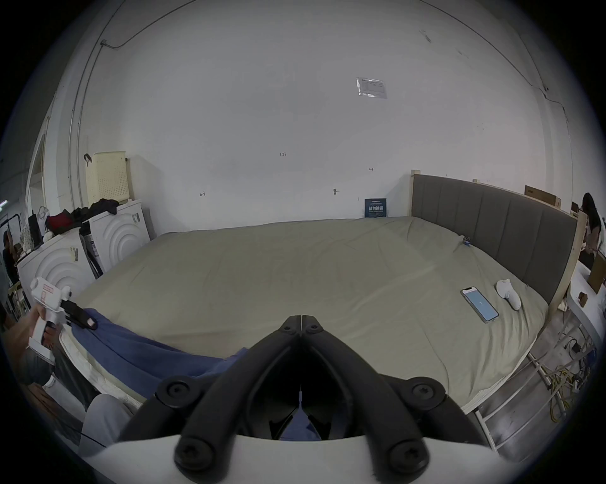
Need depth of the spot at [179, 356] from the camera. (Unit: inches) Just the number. 9.3
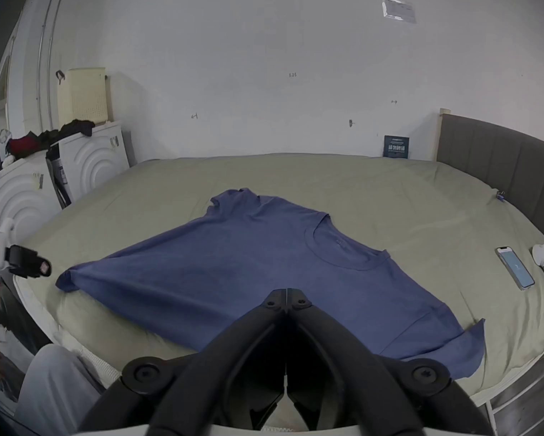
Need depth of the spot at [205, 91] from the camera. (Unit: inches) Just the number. 41.7
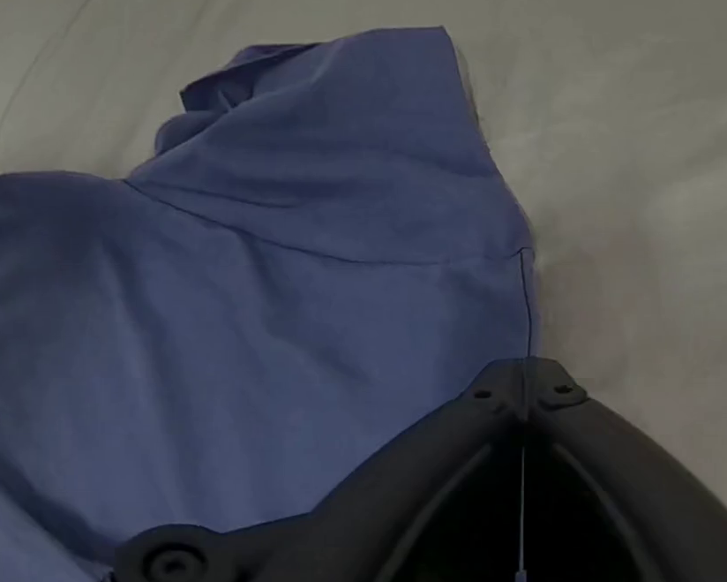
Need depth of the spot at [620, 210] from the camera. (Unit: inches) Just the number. 7.2
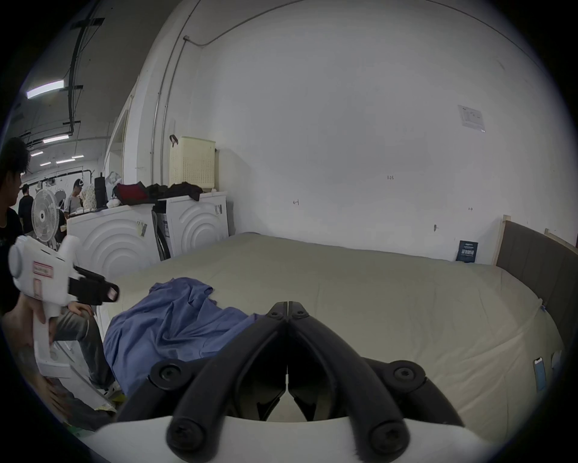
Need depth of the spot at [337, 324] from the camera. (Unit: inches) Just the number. 16.3
